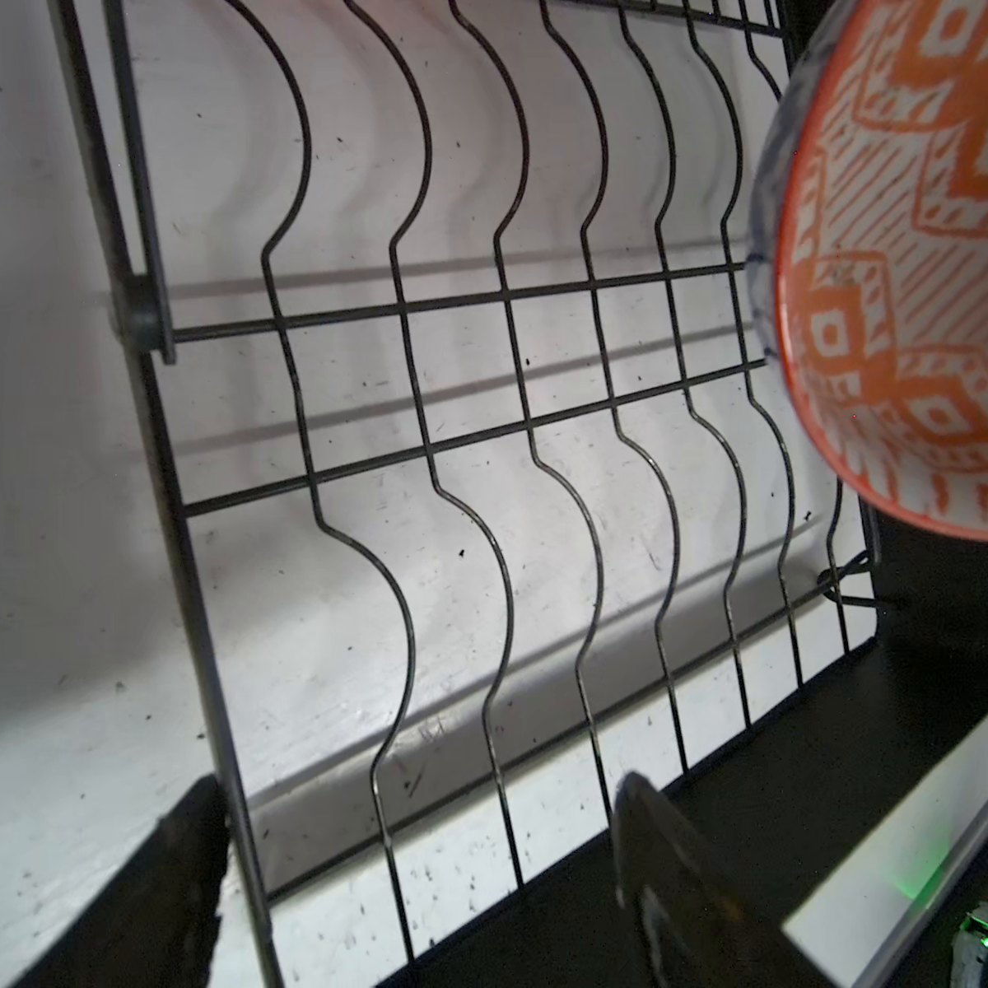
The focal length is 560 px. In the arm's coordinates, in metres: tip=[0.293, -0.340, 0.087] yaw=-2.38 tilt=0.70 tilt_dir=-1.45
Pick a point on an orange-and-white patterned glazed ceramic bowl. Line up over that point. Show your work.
Orange-and-white patterned glazed ceramic bowl: at (978, 269)
Going straight down, the gripper lands at: (302, 694)
Error right in the image ≈ 0.128 m
Error up in the image ≈ 0.098 m
Image right, in the arm's axes = (cos(yaw), sin(yaw)) = (cos(-2.38), sin(-2.38)) = (-0.724, -0.690)
Image up, in the arm's axes = (-sin(yaw), cos(yaw)) = (0.690, -0.724)
Move = error right × image right + error up × image up = 0.128 × (-0.724, -0.690) + 0.098 × (0.690, -0.724) = (-0.025, -0.159) m
New position = tip + move = (0.293, -0.340) + (-0.025, -0.159) = (0.268, -0.499) m
Distance to move = √((-0.025)² + (-0.159)²) = 0.161 m
Lined up before moving (within 0.02 m)? 0.161 ≥ 0.02, so no
